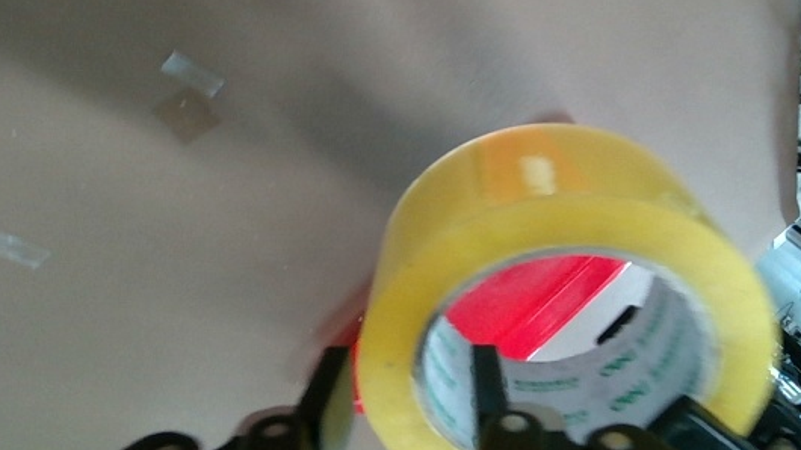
Are my fingertips within 9 centimetres of the tape at [552, 189]? Format: JSON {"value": true}
